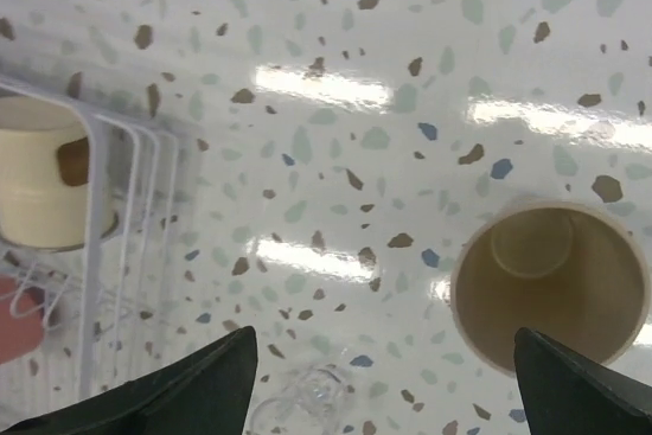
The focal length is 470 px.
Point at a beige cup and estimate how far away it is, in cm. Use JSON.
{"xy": [554, 267], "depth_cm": 32.9}
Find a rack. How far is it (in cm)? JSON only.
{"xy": [83, 364], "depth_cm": 31.5}
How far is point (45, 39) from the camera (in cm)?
37.0
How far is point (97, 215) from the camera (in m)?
0.278
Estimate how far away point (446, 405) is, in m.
0.385
